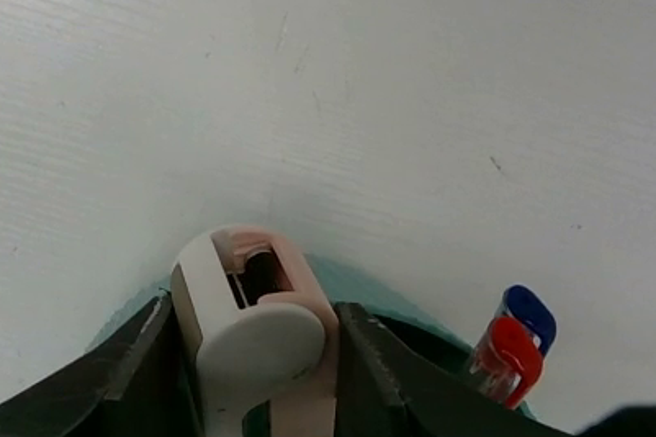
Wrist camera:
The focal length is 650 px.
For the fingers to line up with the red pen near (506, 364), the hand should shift 51 mm right.
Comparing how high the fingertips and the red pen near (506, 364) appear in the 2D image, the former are higher.
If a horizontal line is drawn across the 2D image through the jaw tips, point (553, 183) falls above it.
